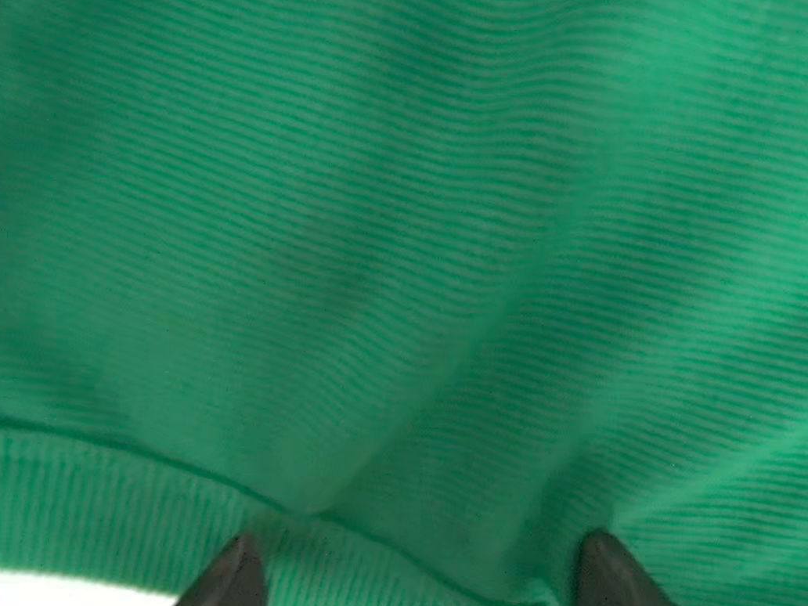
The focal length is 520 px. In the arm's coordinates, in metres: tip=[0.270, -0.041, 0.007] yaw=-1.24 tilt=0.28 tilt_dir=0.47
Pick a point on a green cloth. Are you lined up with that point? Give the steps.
Green cloth: at (420, 185)
Going straight down, the gripper lands at: (421, 568)
Gap right in the picture ≈ 0.000 m
Gap up in the picture ≈ 0.064 m
Picture right, in the arm's axes = (cos(yaw), sin(yaw)) = (cos(-1.24), sin(-1.24)) = (0.325, -0.946)
Picture up, in the arm's axes = (-sin(yaw), cos(yaw)) = (0.946, 0.325)
Move = gap right × picture right + gap up × picture up = 0.000 × (0.325, -0.946) + 0.064 × (0.946, 0.325) = (0.061, 0.021) m
Goal = tip + move = (0.270, -0.041) + (0.061, 0.021) = (0.331, -0.020) m
Length of the move = √(0.061² + 0.021²) = 0.065 m
Lined up (within 0.02 m)? 0.065 ≥ 0.02, so no
